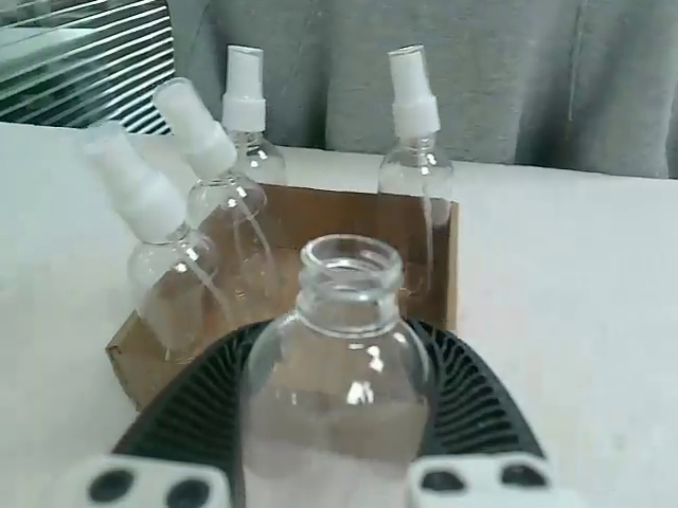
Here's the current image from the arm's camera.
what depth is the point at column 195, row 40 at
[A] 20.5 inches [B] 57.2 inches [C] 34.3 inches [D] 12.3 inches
[A]
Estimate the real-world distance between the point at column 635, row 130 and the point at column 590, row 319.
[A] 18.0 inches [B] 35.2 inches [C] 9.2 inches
[C]
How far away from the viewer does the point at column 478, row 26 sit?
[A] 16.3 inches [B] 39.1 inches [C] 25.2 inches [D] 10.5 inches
[A]
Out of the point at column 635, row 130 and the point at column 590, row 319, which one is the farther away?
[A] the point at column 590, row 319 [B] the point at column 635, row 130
[B]
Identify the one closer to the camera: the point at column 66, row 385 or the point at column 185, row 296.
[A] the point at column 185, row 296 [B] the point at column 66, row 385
[A]
